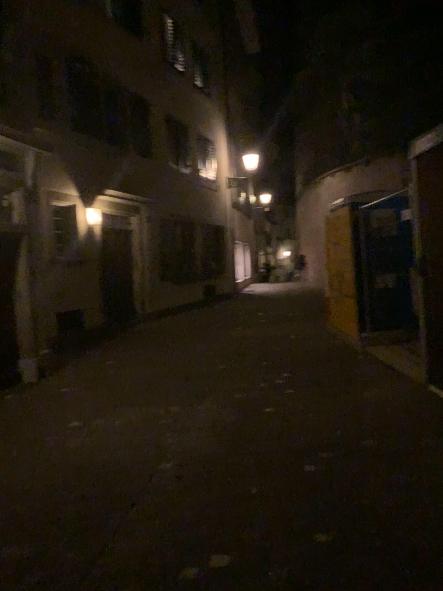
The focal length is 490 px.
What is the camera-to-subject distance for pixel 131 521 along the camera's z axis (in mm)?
2951

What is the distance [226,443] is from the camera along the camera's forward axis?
4.03 meters

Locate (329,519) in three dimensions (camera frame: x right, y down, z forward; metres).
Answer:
(0.62, 1.31, 2.81)

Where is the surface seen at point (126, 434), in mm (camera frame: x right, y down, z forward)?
(-824, 1276, 4348)

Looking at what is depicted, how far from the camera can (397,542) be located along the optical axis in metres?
2.54

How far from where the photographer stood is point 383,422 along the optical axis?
166 inches

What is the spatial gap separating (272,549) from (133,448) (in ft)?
5.82

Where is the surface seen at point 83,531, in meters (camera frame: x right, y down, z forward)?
(-0.80, 1.41, 2.88)

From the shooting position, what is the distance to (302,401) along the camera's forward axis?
4.98 m

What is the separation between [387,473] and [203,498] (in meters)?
1.24

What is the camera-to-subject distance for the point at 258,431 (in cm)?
423

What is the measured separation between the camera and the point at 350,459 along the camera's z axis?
355cm

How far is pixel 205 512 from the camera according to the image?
9.80 feet

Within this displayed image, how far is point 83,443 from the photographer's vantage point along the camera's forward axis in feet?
13.6
